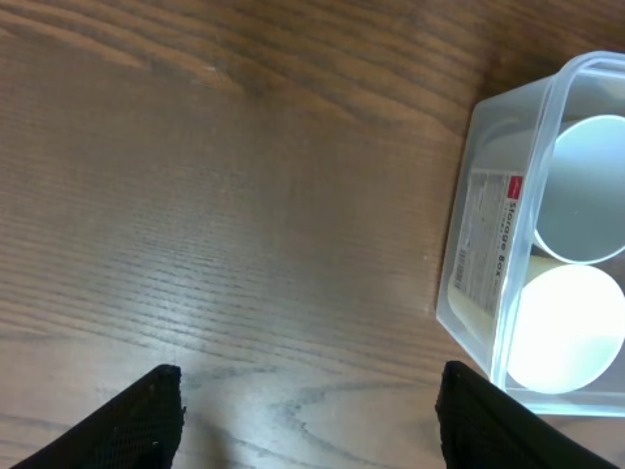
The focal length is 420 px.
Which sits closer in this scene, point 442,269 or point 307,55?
point 307,55

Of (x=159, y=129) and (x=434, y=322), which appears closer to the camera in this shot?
(x=159, y=129)

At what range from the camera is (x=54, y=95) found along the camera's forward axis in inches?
9.83

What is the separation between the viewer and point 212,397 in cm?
30.2

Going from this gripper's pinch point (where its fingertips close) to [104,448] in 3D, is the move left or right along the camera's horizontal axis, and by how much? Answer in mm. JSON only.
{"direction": "left", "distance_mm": 30}

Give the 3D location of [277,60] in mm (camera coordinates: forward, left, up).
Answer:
(267, 22, 110)

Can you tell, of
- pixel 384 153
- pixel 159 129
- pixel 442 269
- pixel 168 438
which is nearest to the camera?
pixel 168 438

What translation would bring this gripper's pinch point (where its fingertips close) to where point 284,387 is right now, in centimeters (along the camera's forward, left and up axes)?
(21.5, 1.7, -7.8)

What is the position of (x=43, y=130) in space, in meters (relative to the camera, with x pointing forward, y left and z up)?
(0.252, 0.164, 0.063)

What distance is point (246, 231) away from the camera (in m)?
0.284

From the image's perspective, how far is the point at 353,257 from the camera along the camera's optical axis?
30.0 centimetres

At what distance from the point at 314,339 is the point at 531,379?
0.140 m

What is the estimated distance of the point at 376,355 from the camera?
12.48 inches

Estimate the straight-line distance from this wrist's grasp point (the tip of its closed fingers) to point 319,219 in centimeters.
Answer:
20.1

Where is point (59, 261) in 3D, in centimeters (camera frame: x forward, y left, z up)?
(26.8, 16.4, -1.7)

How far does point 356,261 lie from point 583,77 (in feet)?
0.550

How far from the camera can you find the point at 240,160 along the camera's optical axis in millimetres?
275

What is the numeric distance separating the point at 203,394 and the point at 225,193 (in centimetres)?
14.5

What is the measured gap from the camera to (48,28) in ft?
0.796

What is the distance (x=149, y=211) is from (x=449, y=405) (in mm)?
235

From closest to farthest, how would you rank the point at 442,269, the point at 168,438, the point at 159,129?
the point at 168,438
the point at 159,129
the point at 442,269

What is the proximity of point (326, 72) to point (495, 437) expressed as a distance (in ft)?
0.815

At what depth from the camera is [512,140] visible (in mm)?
234

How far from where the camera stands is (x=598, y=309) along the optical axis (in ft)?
0.766

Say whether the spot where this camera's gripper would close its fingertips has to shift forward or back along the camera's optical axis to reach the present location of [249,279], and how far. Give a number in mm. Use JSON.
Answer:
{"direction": "forward", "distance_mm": 195}

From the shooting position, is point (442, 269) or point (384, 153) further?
point (442, 269)

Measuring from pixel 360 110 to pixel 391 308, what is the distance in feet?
0.466
